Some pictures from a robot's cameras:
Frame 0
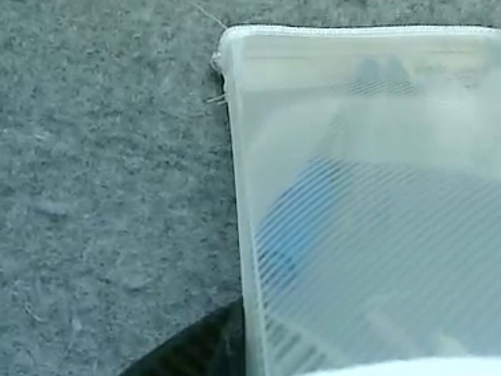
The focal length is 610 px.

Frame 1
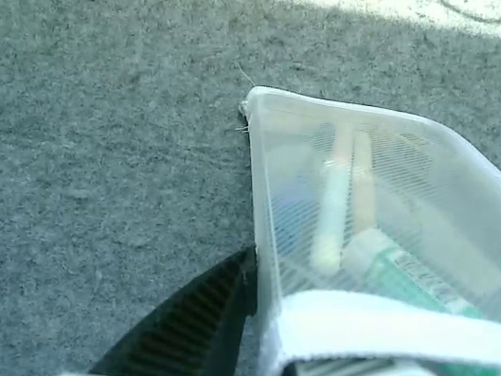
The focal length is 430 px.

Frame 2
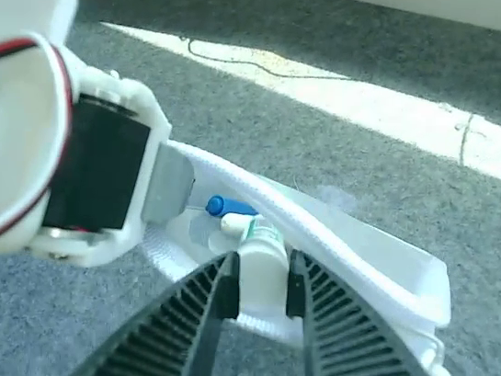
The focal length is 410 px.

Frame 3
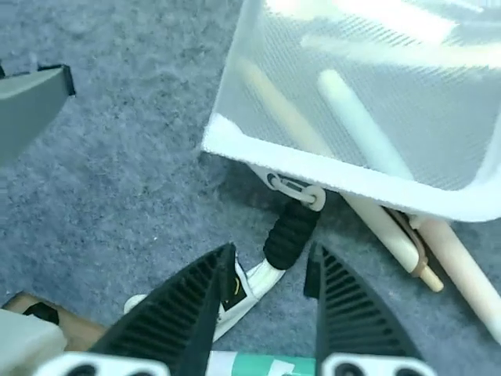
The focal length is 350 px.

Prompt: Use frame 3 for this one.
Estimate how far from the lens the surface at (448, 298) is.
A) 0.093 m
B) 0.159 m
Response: B

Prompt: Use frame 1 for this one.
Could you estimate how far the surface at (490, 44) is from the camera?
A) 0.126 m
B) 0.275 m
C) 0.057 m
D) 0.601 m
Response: B

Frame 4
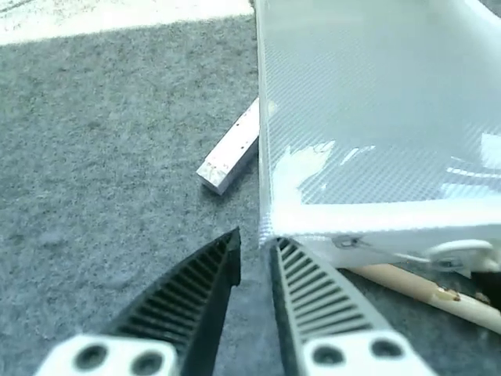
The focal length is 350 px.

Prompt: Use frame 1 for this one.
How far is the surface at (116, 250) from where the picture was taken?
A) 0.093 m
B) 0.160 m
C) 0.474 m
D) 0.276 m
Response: D

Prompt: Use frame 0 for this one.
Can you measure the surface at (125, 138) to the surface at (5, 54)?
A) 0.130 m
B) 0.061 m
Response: B

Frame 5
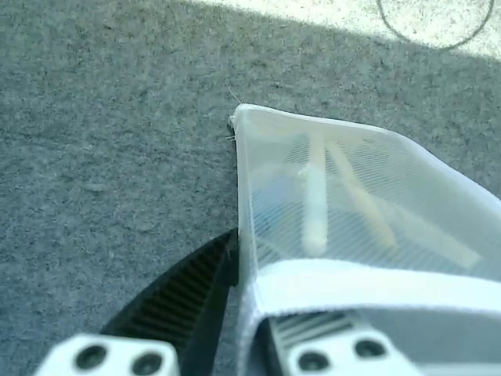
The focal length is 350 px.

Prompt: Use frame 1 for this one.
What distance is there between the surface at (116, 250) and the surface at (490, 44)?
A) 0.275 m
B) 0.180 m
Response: A

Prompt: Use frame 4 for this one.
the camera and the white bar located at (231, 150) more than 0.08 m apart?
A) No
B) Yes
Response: B

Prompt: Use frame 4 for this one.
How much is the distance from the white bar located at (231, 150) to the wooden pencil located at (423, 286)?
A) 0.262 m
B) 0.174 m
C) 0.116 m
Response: C

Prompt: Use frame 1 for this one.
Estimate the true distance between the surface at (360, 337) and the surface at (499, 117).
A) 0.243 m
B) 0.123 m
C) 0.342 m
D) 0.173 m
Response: A

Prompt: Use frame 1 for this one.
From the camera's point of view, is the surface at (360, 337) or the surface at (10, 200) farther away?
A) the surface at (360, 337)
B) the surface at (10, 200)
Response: B

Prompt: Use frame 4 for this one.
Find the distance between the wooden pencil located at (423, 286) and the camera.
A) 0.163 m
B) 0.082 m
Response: A

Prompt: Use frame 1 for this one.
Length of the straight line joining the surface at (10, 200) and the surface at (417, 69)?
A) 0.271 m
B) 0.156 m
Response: A

